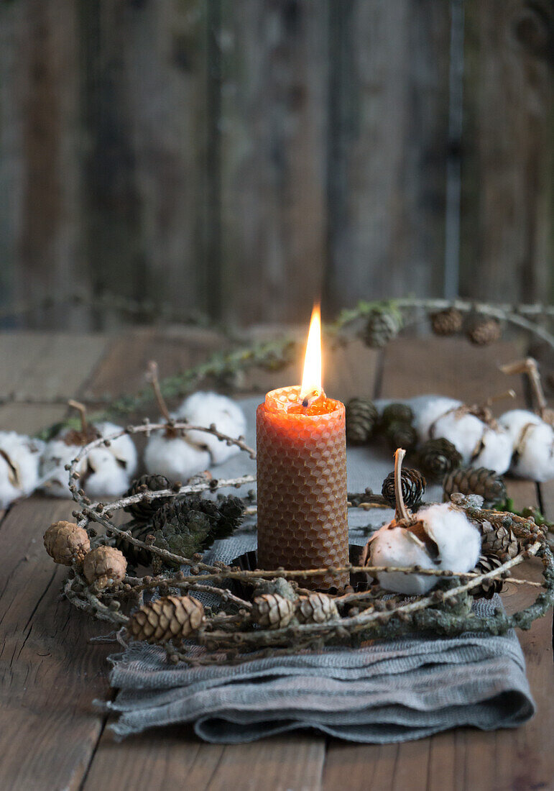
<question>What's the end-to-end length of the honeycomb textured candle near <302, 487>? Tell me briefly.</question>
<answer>9.1 cm end to end.</answer>
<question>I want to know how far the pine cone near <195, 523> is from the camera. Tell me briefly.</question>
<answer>Somewhere near 67.9 cm.</answer>
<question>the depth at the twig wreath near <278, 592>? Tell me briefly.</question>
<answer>Somewhere near 59.5 cm.</answer>
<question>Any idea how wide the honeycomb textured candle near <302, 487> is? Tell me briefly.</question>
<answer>4.0 cm</answer>
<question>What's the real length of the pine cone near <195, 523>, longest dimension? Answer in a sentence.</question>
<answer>My estimate is 4.6 cm.</answer>
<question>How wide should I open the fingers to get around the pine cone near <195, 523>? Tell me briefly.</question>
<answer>About 2.8 cm, judging by the image.</answer>
